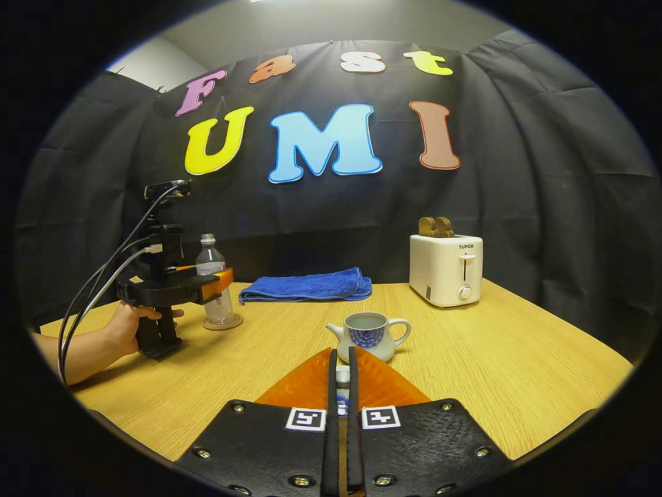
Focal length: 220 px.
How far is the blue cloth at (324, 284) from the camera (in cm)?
61.8
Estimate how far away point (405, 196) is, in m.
0.630
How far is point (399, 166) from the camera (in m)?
0.617
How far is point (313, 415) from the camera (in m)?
0.064
